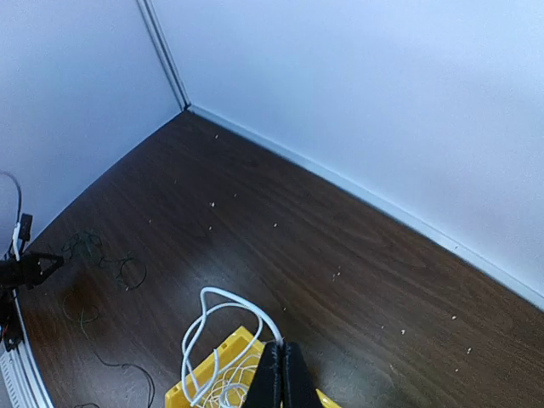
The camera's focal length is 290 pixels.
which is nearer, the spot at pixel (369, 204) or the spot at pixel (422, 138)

The spot at pixel (422, 138)

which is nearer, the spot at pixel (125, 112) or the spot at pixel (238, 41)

The spot at pixel (238, 41)

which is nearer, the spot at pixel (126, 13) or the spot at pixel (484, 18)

The spot at pixel (484, 18)

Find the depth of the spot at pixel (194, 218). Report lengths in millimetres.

551 mm

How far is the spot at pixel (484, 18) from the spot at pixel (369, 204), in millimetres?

370 mm

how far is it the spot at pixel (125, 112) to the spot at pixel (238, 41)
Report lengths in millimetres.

426 mm

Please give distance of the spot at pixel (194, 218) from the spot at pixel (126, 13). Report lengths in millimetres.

570 mm

